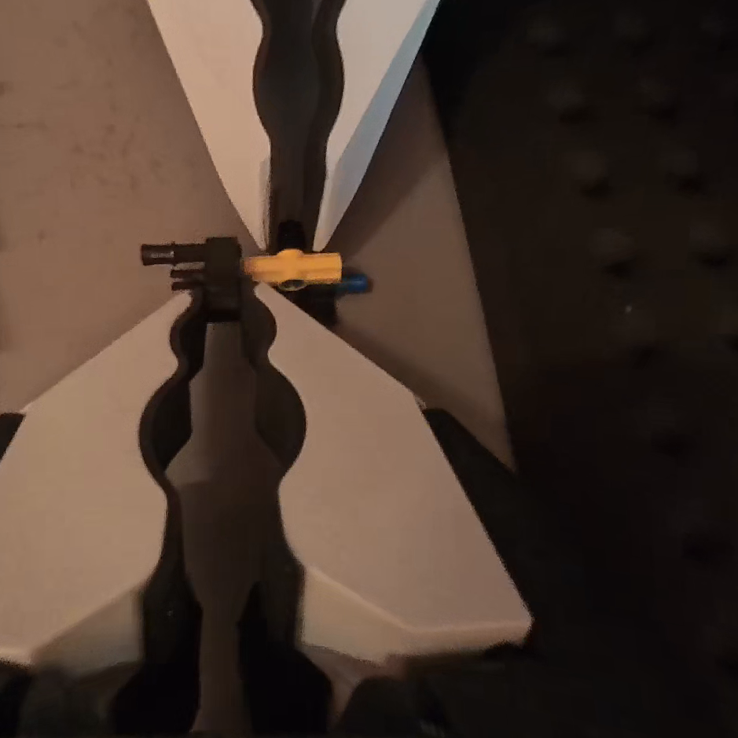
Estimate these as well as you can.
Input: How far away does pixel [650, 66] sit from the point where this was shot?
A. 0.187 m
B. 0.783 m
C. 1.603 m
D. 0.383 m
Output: A
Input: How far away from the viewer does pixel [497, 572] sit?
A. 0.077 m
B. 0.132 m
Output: A
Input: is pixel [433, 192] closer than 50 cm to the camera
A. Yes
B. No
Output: A
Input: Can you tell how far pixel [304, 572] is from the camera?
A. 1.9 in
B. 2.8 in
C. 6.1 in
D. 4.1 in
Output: B
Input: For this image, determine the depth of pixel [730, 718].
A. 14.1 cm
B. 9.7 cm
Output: A
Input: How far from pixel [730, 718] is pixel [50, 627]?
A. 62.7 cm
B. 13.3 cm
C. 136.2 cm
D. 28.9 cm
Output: B
